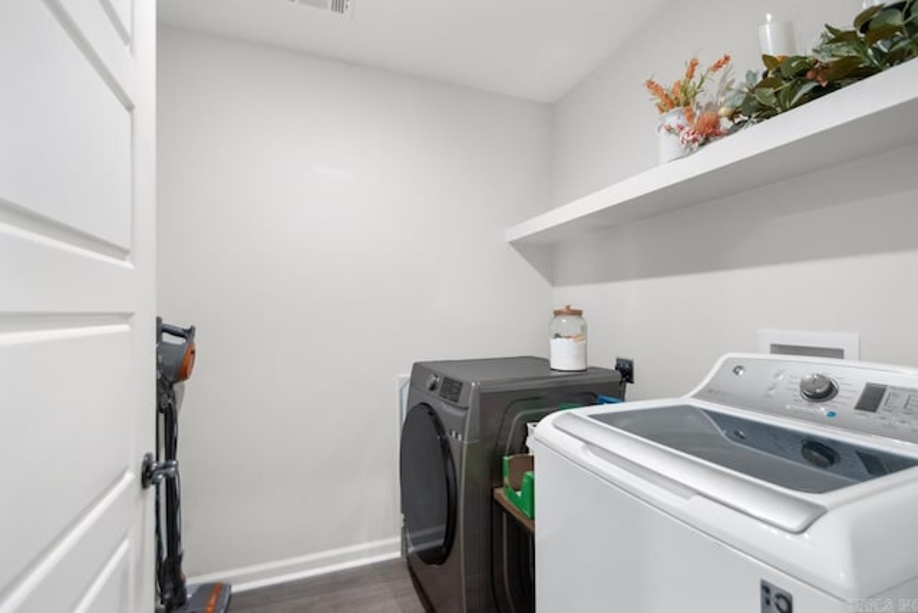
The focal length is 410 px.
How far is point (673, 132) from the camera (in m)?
1.375
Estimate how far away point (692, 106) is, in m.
1.379
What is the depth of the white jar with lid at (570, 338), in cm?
172.3
